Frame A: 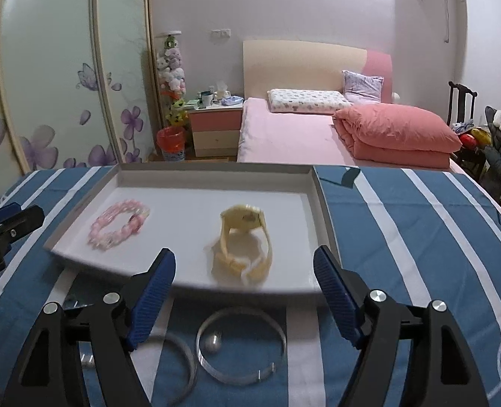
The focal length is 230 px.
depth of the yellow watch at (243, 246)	25.1 centimeters
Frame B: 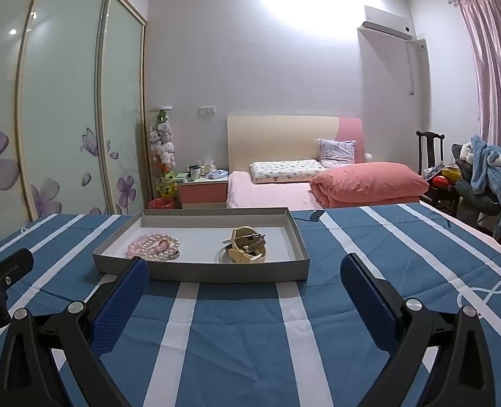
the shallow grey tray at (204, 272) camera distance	29.3 centimeters
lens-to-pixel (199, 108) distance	216.4 centimeters
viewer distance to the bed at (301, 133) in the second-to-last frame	130.7 centimeters
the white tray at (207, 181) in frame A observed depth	34.4 centimeters
